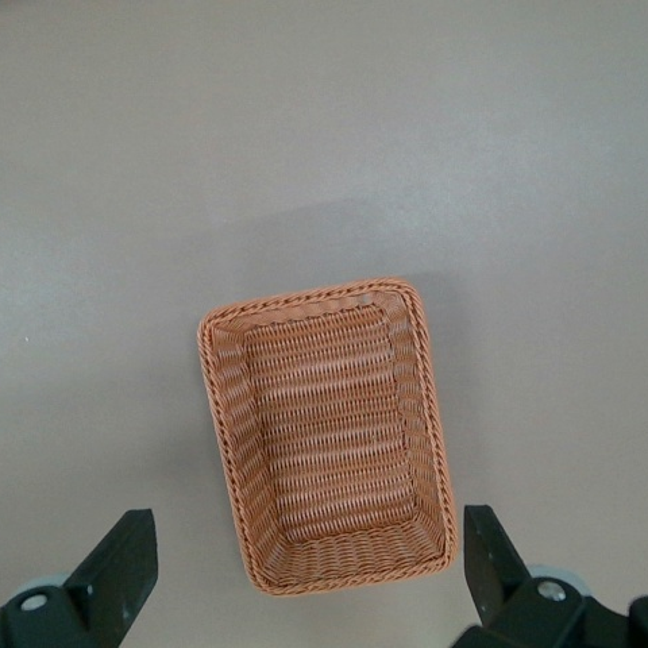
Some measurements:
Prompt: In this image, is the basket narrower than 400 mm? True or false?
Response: True

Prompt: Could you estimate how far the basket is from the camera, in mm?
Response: ~622 mm

